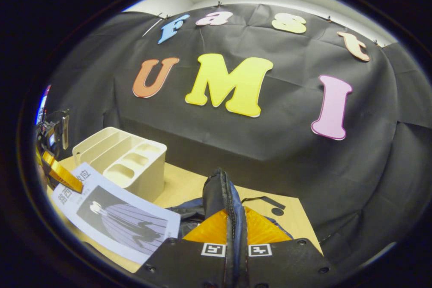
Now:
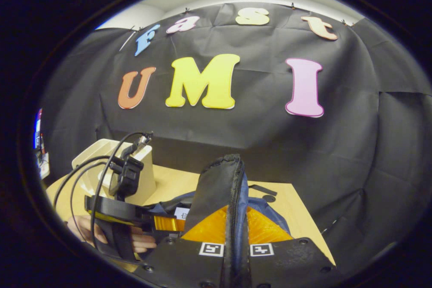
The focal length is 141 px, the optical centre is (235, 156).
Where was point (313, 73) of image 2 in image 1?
[343, 94]
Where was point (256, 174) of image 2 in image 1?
[267, 186]
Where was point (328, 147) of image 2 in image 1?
[341, 169]
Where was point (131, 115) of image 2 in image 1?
[144, 105]
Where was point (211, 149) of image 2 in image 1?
[226, 155]
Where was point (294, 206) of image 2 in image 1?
[299, 220]
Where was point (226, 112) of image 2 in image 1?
[250, 120]
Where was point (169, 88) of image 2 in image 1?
[191, 83]
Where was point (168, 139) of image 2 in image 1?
[183, 137]
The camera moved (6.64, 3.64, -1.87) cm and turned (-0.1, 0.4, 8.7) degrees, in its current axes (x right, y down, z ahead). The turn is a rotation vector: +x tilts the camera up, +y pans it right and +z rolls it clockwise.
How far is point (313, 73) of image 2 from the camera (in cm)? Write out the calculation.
Same point in image 1: (343, 94)
Lens distortion: too large to triangulate
Depth ~ 42.0 cm
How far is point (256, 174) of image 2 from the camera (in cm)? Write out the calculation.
Same point in image 1: (267, 186)
Lens distortion: too large to triangulate
Depth ~ 63.8 cm
